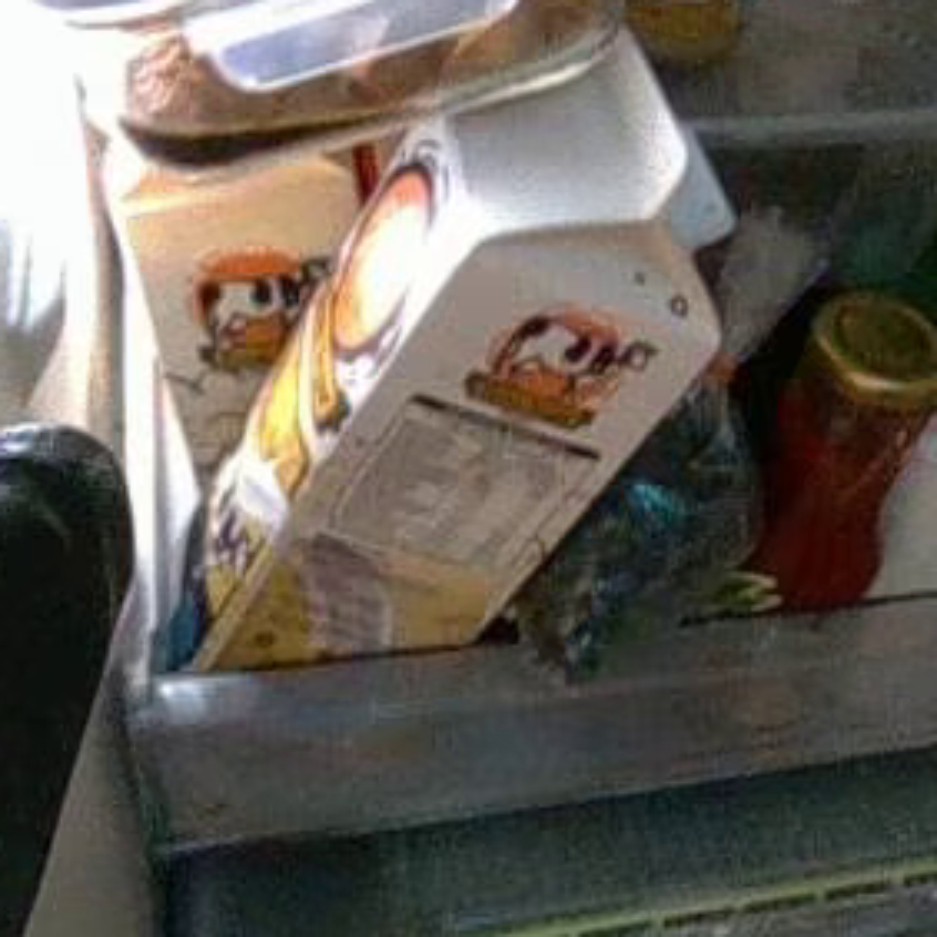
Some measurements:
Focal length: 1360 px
Question: If the gripper is at the image centre, which way, right or left, must it move in the image to get away from the red-capped jar?
Answer: left

Question: Turn this picture through a full turn: is the red-capped jar then on the left or right of it?
Answer: right

